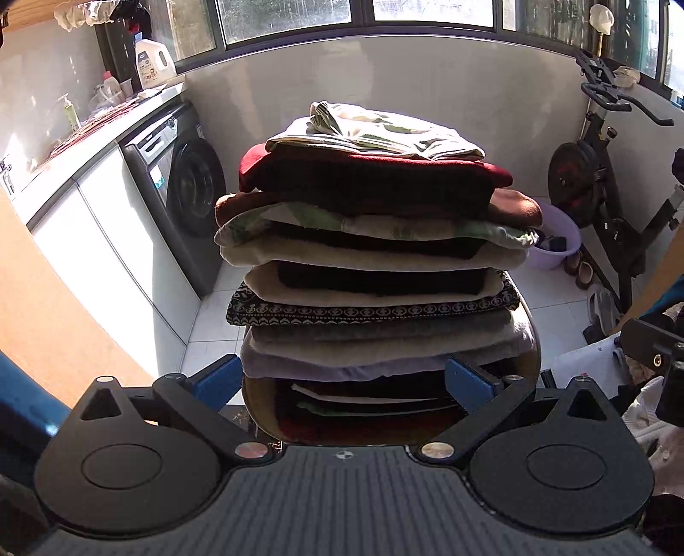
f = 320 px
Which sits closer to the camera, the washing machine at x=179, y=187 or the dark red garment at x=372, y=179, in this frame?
dark red garment

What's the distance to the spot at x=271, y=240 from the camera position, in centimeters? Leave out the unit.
46.2

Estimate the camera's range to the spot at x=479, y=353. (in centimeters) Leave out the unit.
47.9

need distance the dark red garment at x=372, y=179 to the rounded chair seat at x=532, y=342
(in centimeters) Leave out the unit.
38.6

